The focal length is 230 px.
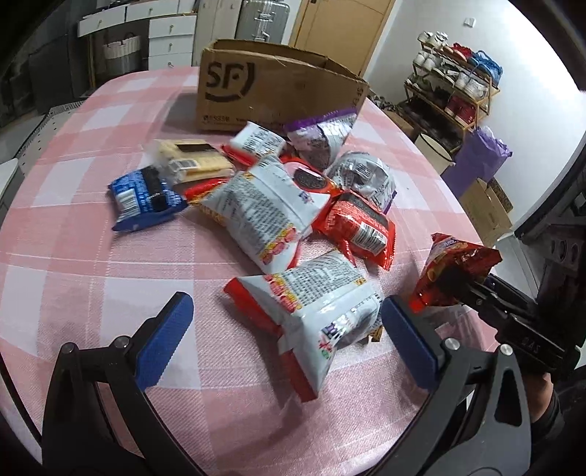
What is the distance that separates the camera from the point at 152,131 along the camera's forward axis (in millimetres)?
288

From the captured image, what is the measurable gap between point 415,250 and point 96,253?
15.32 inches

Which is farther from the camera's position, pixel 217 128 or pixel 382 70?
pixel 382 70

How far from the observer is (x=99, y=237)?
176 mm

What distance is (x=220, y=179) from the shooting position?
0.746 feet

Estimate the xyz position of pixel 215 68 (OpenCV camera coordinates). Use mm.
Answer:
(-95, -218, 234)

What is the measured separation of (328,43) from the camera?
6.512 feet

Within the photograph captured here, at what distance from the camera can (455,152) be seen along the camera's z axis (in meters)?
1.435

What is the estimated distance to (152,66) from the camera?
139.3 cm

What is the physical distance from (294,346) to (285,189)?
0.125 meters

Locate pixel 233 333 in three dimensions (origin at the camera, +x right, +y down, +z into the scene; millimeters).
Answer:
(-44, 85, 169)

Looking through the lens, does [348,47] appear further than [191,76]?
Yes

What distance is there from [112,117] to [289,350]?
18.59 inches

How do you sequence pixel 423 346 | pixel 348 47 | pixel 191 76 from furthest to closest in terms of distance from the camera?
pixel 348 47
pixel 191 76
pixel 423 346

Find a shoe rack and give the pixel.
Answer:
[457, 87]

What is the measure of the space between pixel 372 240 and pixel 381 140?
1.129 ft

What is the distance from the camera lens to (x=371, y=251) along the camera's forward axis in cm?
23.4

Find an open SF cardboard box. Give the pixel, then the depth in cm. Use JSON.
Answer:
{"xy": [271, 91], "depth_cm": 28.1}

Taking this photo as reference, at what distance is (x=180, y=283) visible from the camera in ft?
0.591

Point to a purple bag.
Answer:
[483, 161]
